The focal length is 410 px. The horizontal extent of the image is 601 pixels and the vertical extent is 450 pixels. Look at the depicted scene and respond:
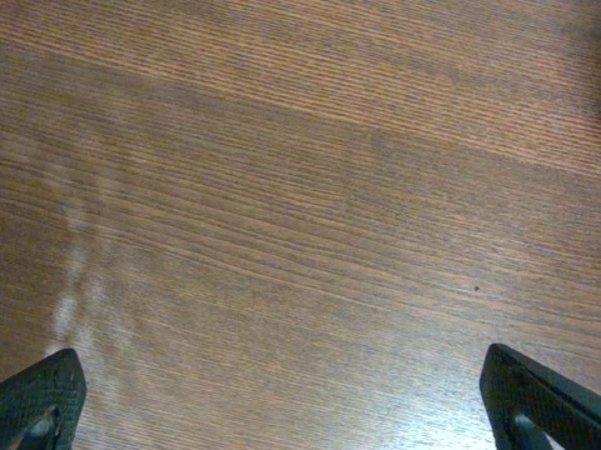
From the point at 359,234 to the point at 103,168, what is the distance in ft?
0.538

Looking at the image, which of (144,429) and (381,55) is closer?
(381,55)

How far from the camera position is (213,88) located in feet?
0.796

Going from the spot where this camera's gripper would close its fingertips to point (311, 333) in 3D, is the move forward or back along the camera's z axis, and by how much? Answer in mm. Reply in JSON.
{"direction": "forward", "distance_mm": 160}

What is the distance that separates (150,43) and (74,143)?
78 millimetres

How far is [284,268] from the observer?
0.824ft

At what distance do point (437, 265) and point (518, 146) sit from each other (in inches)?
3.30

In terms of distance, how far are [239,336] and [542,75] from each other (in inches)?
9.37

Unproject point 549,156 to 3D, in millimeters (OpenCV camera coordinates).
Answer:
(145, -40, 241)

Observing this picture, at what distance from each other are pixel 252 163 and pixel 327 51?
0.258ft

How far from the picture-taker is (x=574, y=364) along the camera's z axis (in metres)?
0.252

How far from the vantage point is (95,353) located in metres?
0.260

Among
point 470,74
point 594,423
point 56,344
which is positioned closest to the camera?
point 594,423

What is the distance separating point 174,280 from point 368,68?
0.175m

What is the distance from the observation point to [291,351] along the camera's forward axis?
25.6 cm

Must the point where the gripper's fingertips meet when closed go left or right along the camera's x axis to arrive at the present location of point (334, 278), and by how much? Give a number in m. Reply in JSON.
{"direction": "right", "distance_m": 0.025}

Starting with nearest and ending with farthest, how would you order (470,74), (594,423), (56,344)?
(594,423)
(470,74)
(56,344)

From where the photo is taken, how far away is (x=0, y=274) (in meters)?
0.256

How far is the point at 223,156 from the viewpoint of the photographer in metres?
0.246

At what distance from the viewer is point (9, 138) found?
24.8cm

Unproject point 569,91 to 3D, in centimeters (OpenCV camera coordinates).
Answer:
(15.4, -7.7, 23.7)

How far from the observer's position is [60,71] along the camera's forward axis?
24.4 cm

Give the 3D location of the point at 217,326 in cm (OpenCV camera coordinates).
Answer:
(-5.3, 6.5, 25.6)

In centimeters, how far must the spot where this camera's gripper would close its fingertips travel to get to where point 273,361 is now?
17.1

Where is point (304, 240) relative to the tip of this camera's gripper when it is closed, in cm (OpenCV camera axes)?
(0.7, -2.4, 15.4)

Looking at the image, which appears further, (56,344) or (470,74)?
(56,344)

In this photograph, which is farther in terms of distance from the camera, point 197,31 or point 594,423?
point 197,31
